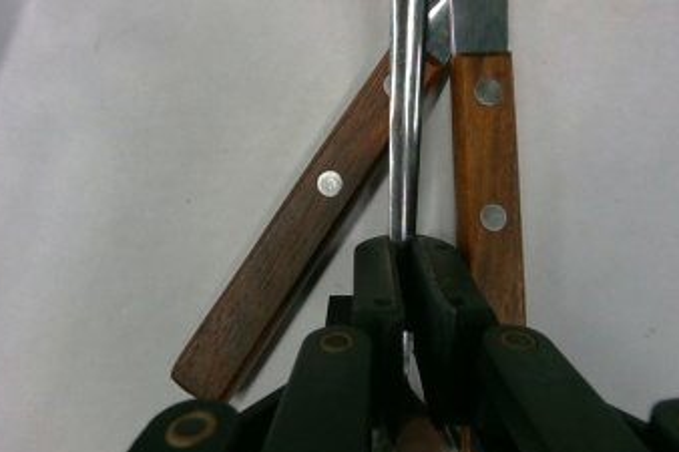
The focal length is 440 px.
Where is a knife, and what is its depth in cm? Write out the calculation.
Location: (483, 65)
Edge pixels: (454, 164), (516, 161)
Size in pixels = √((516 − 454)² + (164 − 161)²) = 62 px
Actual size ≈ 1.4 cm
Depth = focal length × actual size / size in pixels = 440 × 1.4 / 62 = 9.9 cm
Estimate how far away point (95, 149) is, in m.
0.11
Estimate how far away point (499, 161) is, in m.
0.10
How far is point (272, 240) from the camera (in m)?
0.10
